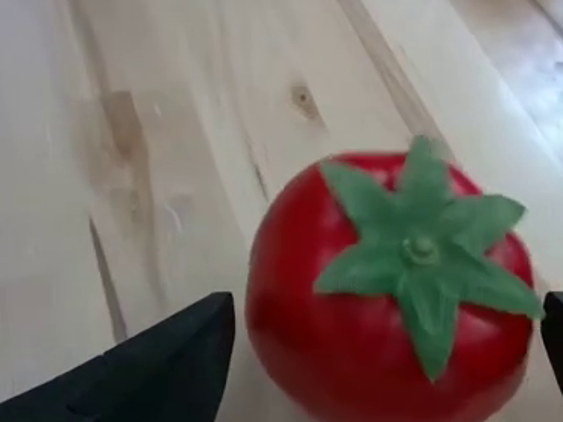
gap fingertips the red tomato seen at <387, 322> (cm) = 2
